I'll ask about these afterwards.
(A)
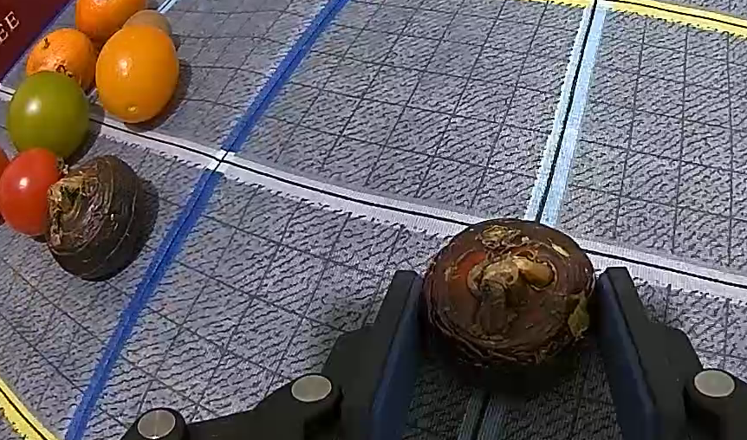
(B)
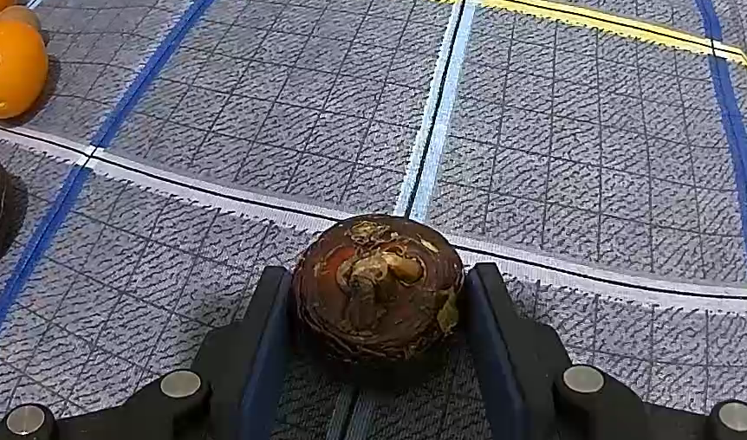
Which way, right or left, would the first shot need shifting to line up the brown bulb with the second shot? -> Left.
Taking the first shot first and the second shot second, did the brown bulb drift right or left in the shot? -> Left.
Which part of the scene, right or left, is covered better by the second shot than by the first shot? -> Right.
